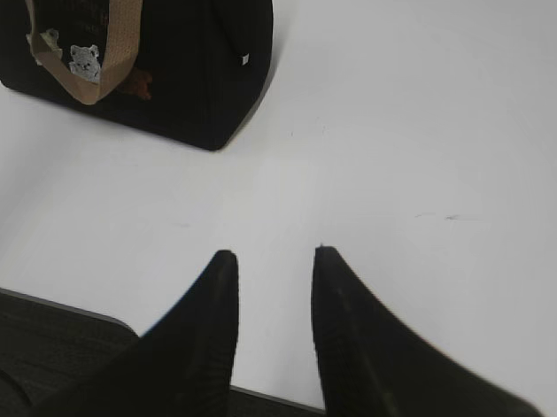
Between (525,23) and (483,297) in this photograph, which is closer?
(483,297)

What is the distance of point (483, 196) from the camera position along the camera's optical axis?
0.407 metres

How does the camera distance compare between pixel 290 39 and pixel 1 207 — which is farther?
pixel 290 39

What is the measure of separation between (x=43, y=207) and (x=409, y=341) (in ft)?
1.303

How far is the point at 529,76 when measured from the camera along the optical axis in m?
0.488

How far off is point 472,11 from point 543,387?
1.462 ft

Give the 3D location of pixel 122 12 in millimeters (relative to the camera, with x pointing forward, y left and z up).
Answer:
(340, 123, 154)

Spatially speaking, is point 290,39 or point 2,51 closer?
point 2,51

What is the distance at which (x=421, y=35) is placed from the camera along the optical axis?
20.55 inches

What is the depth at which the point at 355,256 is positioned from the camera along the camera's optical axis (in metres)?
0.376

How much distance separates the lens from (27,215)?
39.3cm

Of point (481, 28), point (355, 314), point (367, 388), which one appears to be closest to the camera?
point (367, 388)

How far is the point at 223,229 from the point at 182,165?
83 mm

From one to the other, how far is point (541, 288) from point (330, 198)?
18.9cm

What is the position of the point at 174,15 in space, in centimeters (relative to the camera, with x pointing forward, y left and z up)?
(33.5, 8.0, 15.0)

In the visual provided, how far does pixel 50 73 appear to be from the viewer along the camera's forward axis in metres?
0.399

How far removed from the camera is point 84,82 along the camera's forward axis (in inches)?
15.89

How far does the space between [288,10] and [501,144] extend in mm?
303

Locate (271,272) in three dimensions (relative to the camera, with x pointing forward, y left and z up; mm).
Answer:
(368, 6, -54)

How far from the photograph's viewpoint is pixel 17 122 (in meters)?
0.447

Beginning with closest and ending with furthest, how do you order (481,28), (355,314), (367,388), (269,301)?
(367,388)
(355,314)
(269,301)
(481,28)

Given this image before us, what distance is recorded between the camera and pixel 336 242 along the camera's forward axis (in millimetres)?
382
